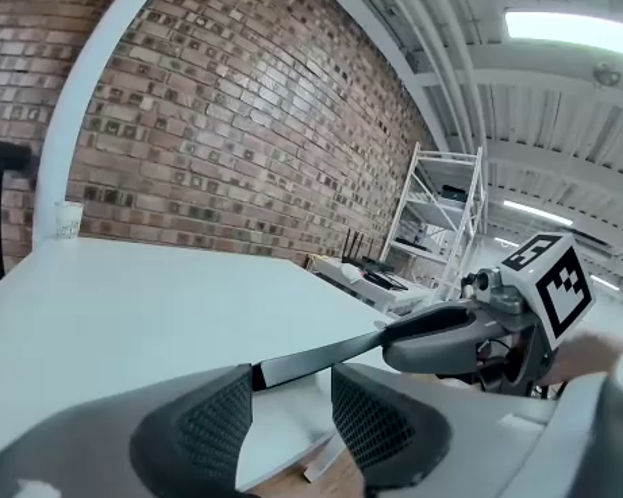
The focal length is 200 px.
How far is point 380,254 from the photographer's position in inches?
78.64

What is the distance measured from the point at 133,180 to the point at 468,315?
3.078ft

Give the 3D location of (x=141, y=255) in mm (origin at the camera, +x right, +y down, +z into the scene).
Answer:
(-396, 8, 388)

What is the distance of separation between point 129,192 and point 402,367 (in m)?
0.897

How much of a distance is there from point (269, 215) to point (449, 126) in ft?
11.796

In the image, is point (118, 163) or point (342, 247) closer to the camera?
point (118, 163)

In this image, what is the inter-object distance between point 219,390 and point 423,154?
2.447m

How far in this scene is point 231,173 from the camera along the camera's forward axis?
2.723 ft

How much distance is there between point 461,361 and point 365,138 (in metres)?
1.544

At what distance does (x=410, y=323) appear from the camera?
7.97 inches

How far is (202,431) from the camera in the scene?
0.055m

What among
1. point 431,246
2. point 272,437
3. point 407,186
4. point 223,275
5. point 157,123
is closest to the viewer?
point 272,437

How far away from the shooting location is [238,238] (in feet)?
3.072

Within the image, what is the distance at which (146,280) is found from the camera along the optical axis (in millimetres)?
300

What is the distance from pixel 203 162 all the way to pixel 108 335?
30.06 inches

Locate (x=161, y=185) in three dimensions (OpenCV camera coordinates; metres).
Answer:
(-0.556, -0.253, 0.648)

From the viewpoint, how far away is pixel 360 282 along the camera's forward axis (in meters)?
0.993

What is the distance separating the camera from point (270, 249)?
108.5cm

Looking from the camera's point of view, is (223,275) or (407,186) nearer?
(223,275)

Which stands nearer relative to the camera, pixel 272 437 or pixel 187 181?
pixel 272 437

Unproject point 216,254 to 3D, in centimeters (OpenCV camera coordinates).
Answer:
(-30.0, 1.4, 61.0)

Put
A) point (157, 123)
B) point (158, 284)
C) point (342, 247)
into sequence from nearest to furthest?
point (158, 284)
point (157, 123)
point (342, 247)

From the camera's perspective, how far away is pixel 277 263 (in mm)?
758
